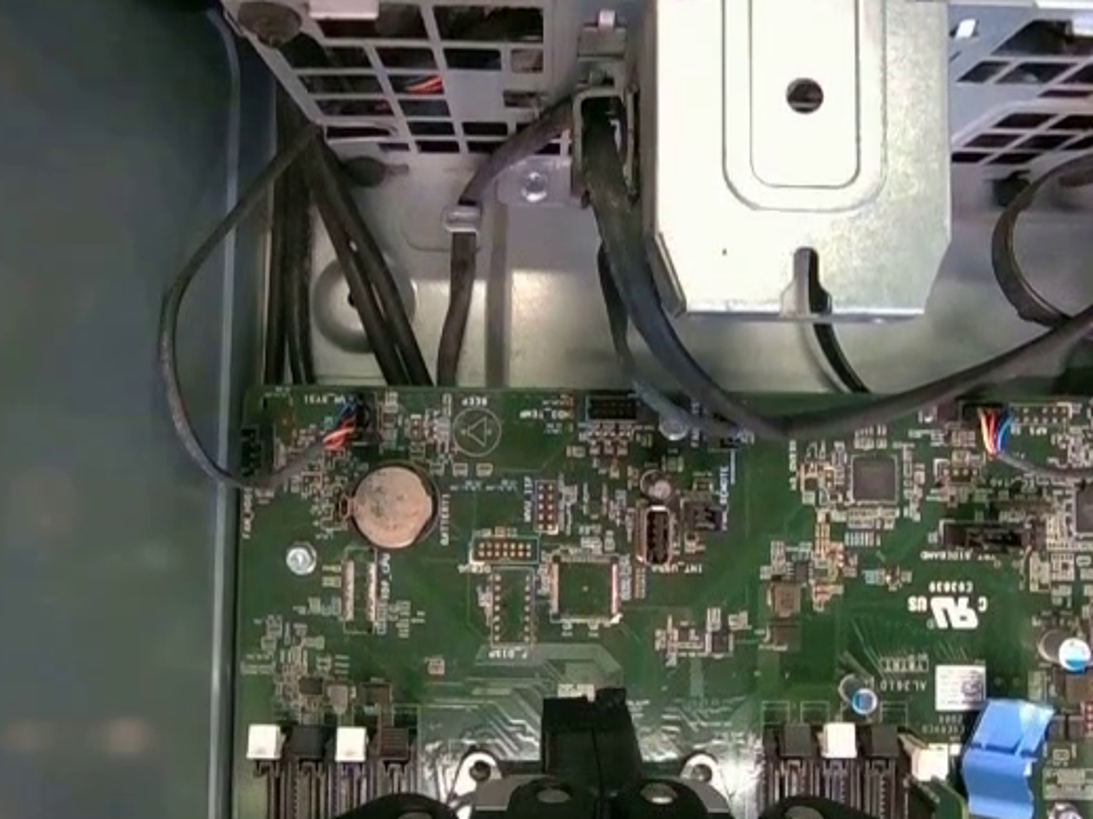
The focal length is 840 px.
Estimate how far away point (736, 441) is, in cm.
21.1
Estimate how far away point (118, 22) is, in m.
0.154
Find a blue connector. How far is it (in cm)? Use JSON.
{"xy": [1003, 748], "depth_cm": 20.7}
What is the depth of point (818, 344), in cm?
22.8
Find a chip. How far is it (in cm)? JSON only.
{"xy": [872, 472], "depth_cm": 21.4}
